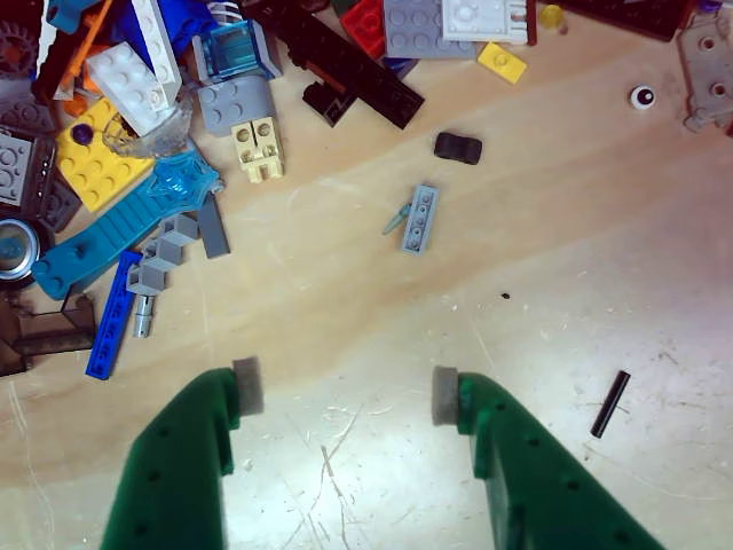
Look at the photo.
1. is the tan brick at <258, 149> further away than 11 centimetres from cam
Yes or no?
Yes.
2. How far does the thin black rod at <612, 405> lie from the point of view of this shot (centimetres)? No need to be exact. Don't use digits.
Eighteen centimetres.
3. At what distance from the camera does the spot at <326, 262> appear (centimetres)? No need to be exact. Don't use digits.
Nineteen centimetres.
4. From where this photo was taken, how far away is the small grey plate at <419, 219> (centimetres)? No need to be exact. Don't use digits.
Eighteen centimetres.
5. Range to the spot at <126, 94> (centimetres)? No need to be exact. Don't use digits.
Seventeen centimetres.
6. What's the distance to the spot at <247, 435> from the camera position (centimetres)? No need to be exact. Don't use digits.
Twenty centimetres.
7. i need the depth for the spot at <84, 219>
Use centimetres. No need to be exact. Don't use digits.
Nineteen centimetres.
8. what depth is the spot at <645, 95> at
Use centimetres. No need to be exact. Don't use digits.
Eighteen centimetres.
